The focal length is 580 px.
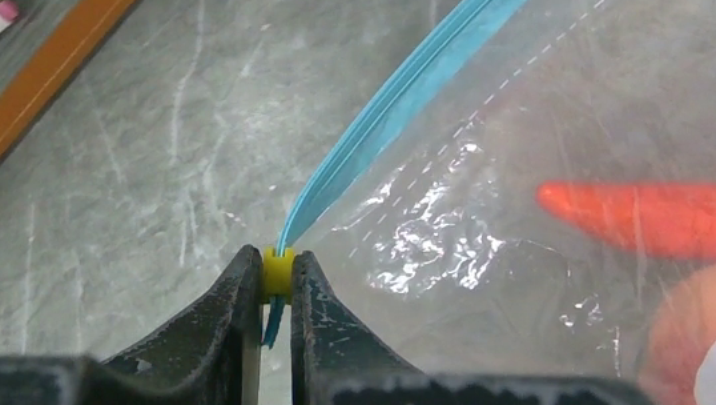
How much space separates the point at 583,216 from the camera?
26.2 cm

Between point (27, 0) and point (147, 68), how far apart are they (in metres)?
0.08

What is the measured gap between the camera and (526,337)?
0.875 ft

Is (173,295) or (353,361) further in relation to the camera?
(173,295)

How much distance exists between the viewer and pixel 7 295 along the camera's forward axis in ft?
1.05

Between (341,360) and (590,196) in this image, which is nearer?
(341,360)

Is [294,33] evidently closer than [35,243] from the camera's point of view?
Yes

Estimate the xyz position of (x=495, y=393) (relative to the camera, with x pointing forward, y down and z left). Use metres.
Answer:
(0.033, 0.011, -0.008)

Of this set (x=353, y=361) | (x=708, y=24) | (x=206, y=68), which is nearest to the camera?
(x=353, y=361)

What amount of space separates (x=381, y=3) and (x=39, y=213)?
0.23m

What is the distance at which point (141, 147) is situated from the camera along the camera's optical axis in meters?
0.30

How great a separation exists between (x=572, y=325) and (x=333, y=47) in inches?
6.73

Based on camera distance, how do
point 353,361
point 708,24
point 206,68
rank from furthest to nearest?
point 206,68, point 708,24, point 353,361

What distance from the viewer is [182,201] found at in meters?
0.30

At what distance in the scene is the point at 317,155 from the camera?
288 mm

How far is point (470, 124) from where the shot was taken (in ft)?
0.90

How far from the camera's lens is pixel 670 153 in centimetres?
25.6

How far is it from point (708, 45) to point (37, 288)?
0.36m

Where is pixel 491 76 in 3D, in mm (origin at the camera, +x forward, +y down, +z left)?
(275, -59, -62)

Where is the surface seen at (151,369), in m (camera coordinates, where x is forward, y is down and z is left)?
(0.072, 0.022, 0.027)

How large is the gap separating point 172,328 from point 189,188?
0.22 metres

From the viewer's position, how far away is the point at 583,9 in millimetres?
270

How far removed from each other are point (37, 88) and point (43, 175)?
53 millimetres
